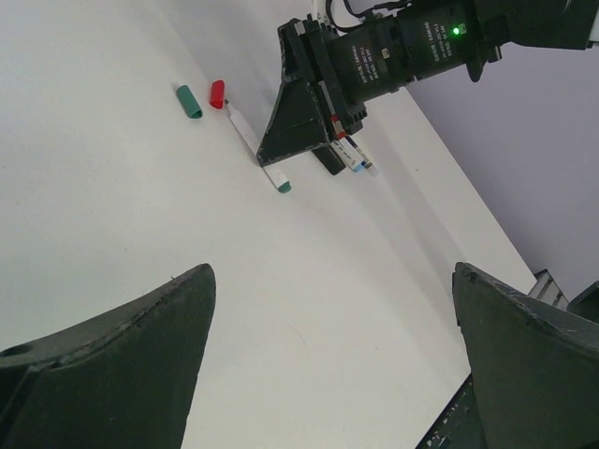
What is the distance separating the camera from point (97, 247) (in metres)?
0.262

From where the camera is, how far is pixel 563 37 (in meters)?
0.246

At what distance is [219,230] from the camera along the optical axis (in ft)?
1.060

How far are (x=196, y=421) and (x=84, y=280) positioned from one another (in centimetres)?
10.5

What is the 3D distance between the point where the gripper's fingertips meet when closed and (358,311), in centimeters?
22.8

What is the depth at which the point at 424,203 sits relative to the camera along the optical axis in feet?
1.811

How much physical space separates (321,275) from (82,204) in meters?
0.192

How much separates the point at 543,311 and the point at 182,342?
9.9cm

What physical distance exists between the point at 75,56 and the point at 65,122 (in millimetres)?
71

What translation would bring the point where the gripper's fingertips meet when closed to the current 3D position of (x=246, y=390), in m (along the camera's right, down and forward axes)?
(-0.047, 0.091, 0.118)

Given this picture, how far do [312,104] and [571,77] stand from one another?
1.746ft

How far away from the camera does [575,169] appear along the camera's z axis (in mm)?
631

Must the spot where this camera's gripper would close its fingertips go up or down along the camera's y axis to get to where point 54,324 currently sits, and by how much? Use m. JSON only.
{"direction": "down", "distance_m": 0.035}

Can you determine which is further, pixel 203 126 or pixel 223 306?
pixel 203 126

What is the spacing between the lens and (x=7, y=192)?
0.250 m

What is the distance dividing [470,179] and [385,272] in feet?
1.422

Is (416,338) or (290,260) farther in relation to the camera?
(416,338)

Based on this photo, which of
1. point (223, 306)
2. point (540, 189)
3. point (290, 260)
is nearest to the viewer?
point (223, 306)

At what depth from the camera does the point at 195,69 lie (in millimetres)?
409

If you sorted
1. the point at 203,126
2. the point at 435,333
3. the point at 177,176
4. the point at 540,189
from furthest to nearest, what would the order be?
the point at 540,189, the point at 435,333, the point at 203,126, the point at 177,176

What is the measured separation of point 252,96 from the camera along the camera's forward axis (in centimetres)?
44.2

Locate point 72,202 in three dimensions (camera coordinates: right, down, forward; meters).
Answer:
(-0.143, -0.014, 0.268)

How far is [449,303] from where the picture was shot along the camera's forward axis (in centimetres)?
45.9

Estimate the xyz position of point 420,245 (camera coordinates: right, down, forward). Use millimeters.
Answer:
(151, 26, 488)

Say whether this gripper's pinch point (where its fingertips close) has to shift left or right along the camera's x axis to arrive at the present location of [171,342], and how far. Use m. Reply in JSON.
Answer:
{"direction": "left", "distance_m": 0.048}

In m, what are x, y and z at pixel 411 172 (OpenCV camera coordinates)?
(0.164, -0.076, 0.576)

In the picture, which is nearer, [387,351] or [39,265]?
[39,265]
